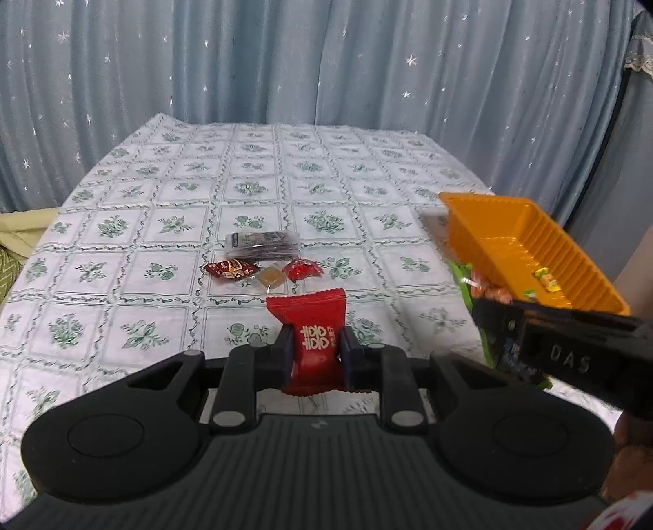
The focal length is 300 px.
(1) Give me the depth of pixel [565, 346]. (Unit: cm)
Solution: 8.5 centimetres
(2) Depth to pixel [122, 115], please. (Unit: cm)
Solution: 65.6 centimetres
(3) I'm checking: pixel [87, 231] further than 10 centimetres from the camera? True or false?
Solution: true
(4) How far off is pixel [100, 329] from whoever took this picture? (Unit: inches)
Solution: 9.6 inches
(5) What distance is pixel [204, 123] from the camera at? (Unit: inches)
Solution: 29.0 inches
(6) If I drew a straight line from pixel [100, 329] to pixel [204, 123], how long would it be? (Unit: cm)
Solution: 66.7 centimetres
